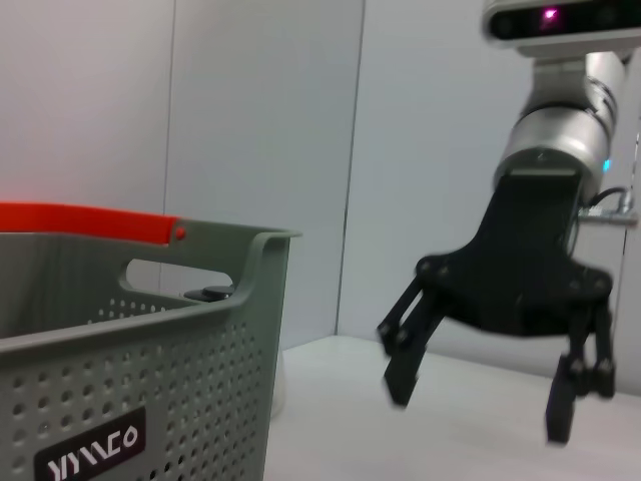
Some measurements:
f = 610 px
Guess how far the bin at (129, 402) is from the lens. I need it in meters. 0.274 m
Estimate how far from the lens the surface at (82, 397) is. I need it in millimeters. 250 mm
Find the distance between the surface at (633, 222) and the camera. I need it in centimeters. 76.1 cm
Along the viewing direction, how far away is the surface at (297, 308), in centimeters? 86.0 cm
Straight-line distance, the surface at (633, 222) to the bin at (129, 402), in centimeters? 68.8 cm
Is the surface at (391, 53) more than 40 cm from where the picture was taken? yep
